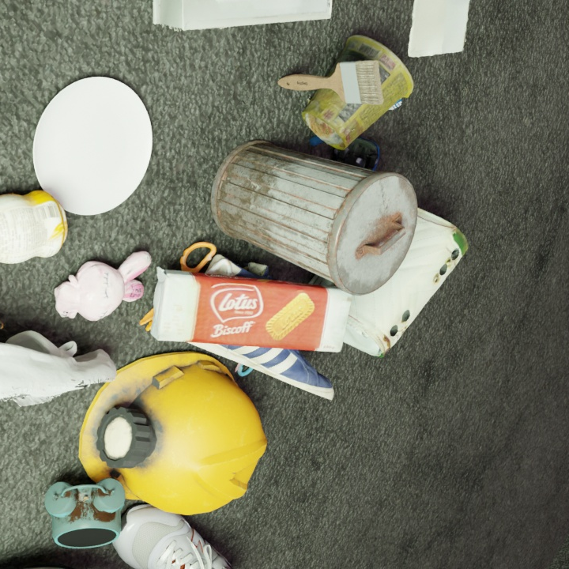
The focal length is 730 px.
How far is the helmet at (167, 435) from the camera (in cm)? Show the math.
Opposite edges: (79, 435), (265, 435)
Physical span across the view ≈ 22.6 cm
Span in pixels = 265 − 79 = 186 px
Distance = focal length × physical span / span in pixels = 730 × 22.6 / 186 = 88.7 cm
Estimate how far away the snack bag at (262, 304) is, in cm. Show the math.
Opposite edges: (153, 303), (346, 323)
Physical span across the view ≈ 21.6 cm
Span in pixels = √((346 − 153)² + (323 − 303)²) = 194 px
Distance = focal length × physical span / span in pixels = 730 × 21.6 / 194 = 81.3 cm
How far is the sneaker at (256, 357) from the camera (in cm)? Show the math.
Opposite edges: (215, 255), (331, 399)
Physical span across the view ≈ 22.6 cm
Span in pixels = √((331 − 215)² + (399 − 255)²) = 185 px
Distance = focal length × physical span / span in pixels = 730 × 22.6 / 185 = 89.2 cm
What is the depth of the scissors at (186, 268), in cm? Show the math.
Opposite edges: (210, 242), (139, 324)
Physical span across the view ≈ 12.4 cm
Span in pixels = √((210 − 139)² + (324 − 242)²) = 108 px
Distance = focal length × physical span / span in pixels = 730 × 12.4 / 108 = 83.8 cm
